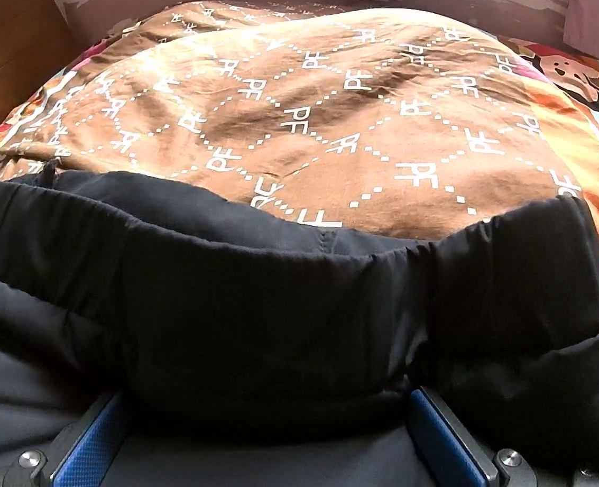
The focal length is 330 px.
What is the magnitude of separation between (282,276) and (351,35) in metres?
0.36

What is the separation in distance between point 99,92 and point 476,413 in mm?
469

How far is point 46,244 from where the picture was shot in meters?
0.09

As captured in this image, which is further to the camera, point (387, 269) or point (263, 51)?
point (263, 51)

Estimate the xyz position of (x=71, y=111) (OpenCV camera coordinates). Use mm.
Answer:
(-277, -182, 312)

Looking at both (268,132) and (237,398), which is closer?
(237,398)

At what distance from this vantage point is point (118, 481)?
0.226ft

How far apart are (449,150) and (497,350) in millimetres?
149

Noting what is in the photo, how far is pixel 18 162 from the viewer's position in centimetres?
26.2

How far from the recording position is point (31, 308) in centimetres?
8.7

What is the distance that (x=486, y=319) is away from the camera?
9.2 centimetres

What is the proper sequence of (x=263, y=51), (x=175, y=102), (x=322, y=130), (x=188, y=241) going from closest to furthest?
1. (x=188, y=241)
2. (x=322, y=130)
3. (x=175, y=102)
4. (x=263, y=51)

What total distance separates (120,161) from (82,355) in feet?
0.71

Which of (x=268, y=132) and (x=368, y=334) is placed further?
(x=268, y=132)

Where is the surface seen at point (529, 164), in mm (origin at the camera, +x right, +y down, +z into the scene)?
(153, -59, 173)

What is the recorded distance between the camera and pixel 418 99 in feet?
0.83

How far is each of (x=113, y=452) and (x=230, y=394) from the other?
48 mm

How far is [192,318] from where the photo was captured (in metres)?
0.09

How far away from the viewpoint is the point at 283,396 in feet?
0.30

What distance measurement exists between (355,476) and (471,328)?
0.06 meters

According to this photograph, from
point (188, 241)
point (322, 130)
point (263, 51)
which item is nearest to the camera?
point (188, 241)

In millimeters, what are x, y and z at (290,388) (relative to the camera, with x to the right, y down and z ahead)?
(-2, 43, 90)

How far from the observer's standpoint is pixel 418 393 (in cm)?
9.8
